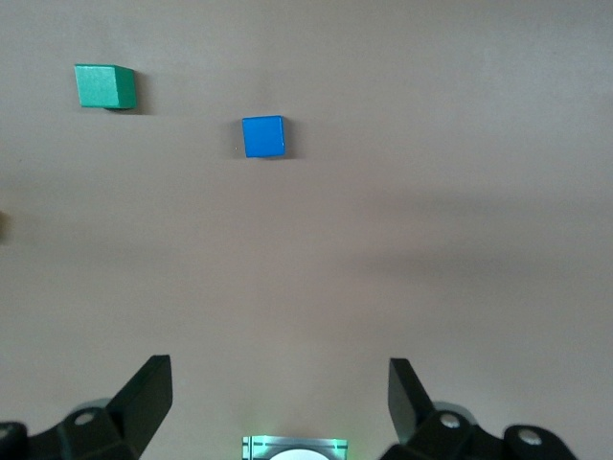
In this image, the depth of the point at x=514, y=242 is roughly 57.1 cm.
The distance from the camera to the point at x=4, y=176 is 52.8 cm.
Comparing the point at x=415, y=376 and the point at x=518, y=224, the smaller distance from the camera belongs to the point at x=415, y=376.
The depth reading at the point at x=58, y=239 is 55.8 cm.
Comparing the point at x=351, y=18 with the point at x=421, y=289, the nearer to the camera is the point at x=351, y=18.
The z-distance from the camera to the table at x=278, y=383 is 64.6 cm.
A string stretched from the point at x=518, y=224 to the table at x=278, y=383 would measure 47.2 cm.
